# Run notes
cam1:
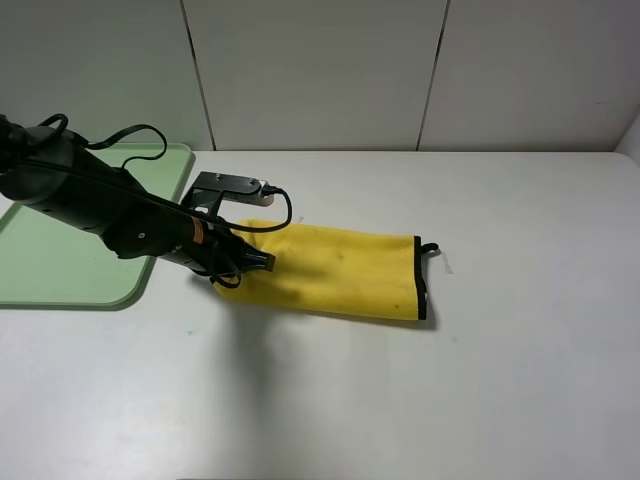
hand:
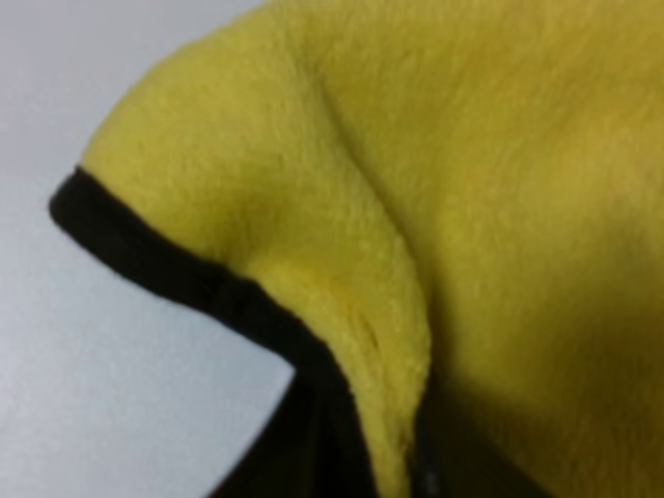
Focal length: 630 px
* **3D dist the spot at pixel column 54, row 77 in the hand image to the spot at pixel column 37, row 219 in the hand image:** 30 mm.
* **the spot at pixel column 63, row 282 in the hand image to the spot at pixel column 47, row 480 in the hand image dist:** 38 mm.
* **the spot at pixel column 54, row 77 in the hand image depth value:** 131 mm.
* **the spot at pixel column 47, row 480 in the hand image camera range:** 123 mm.
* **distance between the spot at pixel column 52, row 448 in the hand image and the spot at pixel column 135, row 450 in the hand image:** 16 mm.
